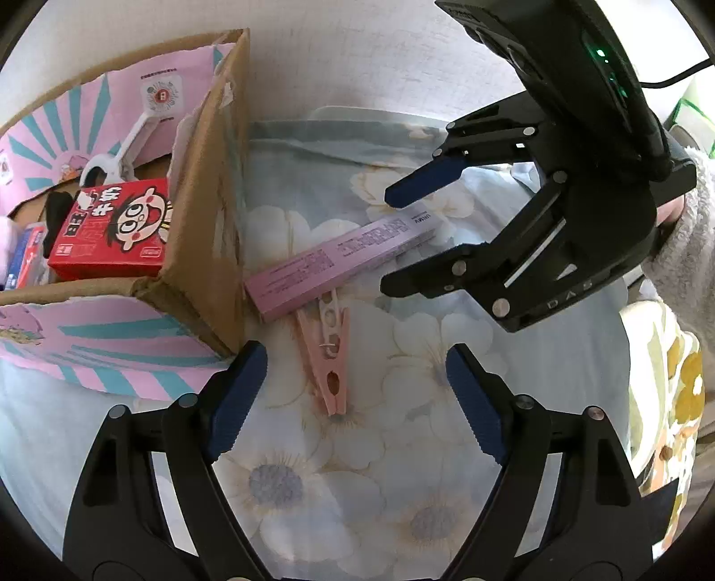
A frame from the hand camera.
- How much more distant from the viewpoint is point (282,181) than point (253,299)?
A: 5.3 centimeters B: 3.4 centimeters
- A
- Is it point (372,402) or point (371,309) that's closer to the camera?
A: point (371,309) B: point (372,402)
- B
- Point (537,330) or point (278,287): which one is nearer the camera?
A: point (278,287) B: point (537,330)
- A
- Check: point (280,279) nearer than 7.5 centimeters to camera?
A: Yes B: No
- B
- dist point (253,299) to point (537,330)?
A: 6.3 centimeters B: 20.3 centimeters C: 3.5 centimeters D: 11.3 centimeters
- B
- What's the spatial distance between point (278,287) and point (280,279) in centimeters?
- 0.5 centimeters
